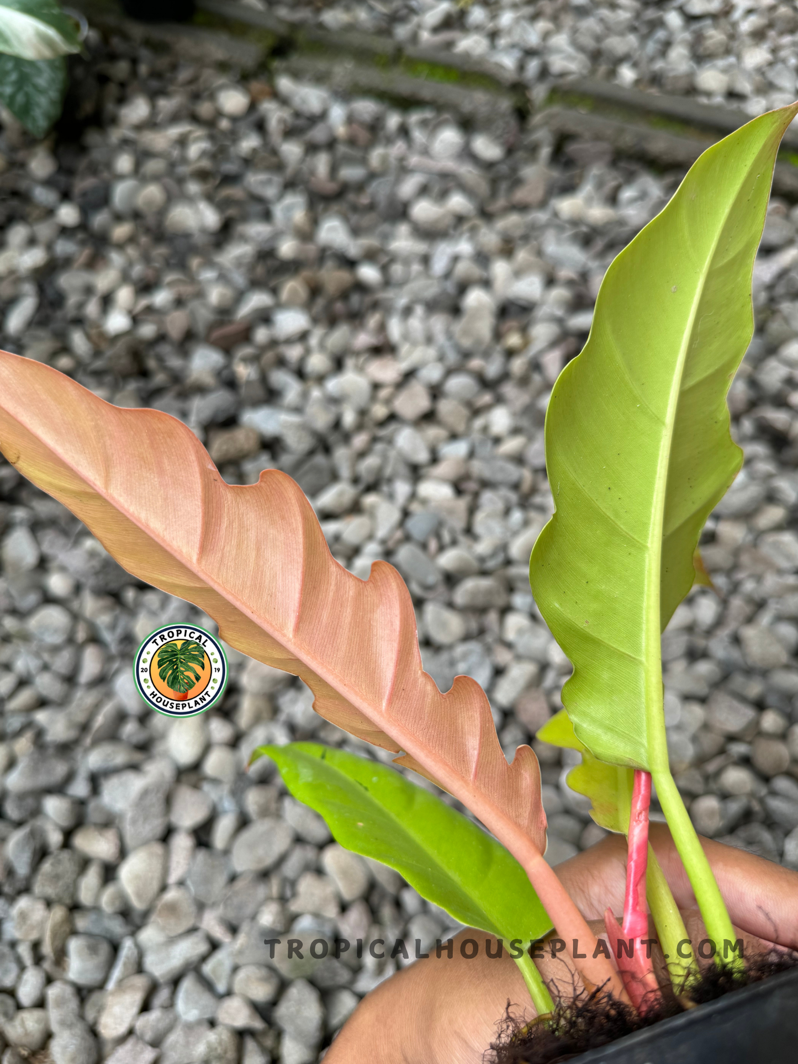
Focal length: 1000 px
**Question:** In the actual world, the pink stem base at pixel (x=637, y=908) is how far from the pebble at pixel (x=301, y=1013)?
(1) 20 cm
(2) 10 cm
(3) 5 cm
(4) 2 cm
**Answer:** (1) 20 cm

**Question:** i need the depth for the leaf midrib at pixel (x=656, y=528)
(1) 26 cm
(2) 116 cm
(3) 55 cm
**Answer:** (1) 26 cm

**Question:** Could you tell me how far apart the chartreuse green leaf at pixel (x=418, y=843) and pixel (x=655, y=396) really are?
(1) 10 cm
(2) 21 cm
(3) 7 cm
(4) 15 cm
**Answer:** (4) 15 cm

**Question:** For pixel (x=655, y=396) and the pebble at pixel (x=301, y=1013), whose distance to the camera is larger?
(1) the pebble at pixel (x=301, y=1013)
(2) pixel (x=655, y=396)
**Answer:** (1) the pebble at pixel (x=301, y=1013)

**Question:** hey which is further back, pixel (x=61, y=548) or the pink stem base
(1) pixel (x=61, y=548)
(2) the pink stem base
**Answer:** (1) pixel (x=61, y=548)

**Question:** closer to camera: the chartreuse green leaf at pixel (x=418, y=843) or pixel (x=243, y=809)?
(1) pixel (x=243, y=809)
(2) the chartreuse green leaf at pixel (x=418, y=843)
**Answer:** (2) the chartreuse green leaf at pixel (x=418, y=843)

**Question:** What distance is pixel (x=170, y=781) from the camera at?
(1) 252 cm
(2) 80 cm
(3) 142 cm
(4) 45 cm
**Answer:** (4) 45 cm

